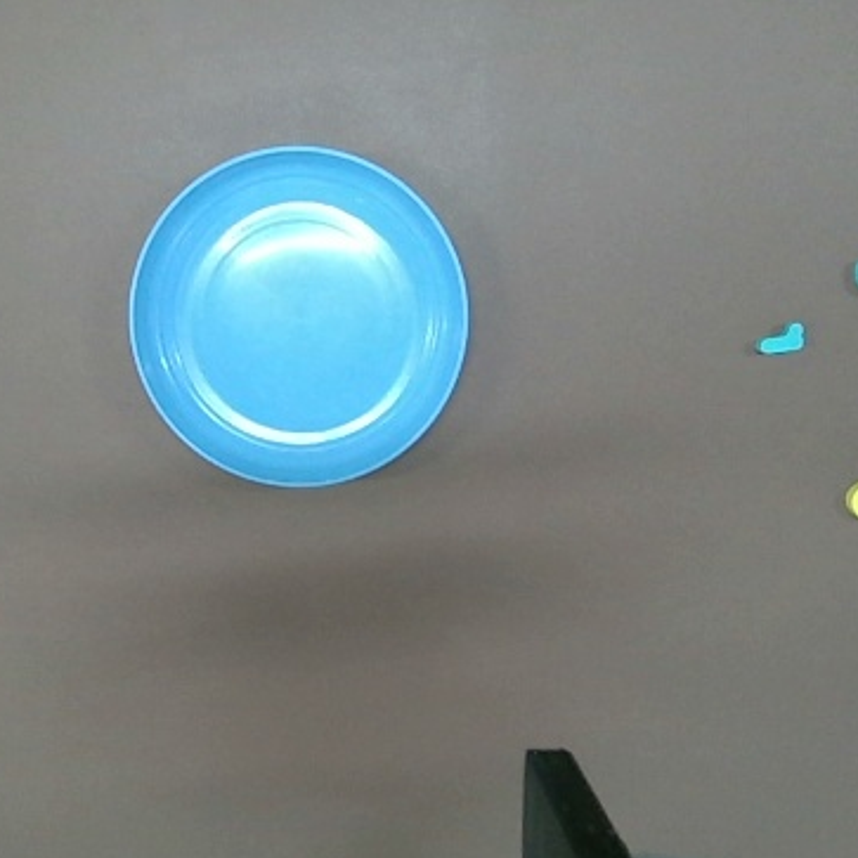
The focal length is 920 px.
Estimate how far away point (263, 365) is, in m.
0.555
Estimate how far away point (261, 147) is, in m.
0.543
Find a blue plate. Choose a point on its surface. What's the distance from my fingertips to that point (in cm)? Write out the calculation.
Where the fingertips would meet: pixel (257, 770), depth ≈ 16.4 cm
Blue plate: pixel (299, 308), depth ≈ 54.9 cm
Forward = object depth - fingertip depth = 54.9 - 16.4 = 38.5 cm
Right of the fingertips ≈ 0.1 cm
Down from the fingertips ≈ -13.1 cm
Straight-line distance = sqrt(forward^2 + right^2 + down^2) = sqrt(38.5^2 + 0.1^2 + (-13.1)^2) = 40.7 cm
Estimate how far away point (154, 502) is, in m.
0.581
